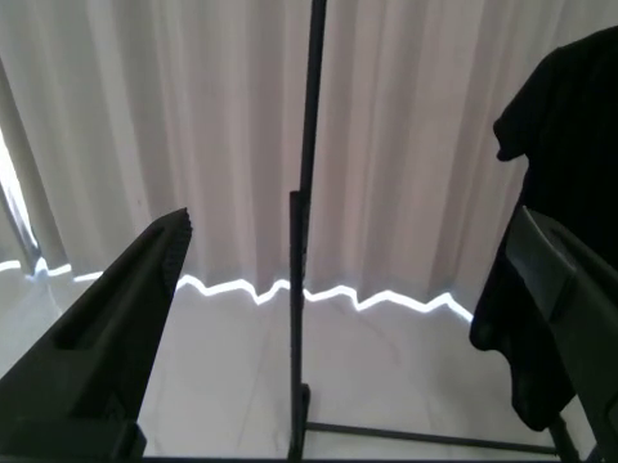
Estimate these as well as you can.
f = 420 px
Give the depth of the spot at (171,81) relative to the camera. Measure in m. Roughly is fine. Reply in plain English.
From where the picture was taken, the spot at (171,81) is about 1.2 metres away.
Distance of the spot at (119,48) from the lens, in m? Roughly is fine. Reply in plain English.
The distance from the camera to the spot at (119,48) comes out to 1.1 metres.
Is the spot at (316,353) further back in the scene than the spot at (189,45)?
Yes
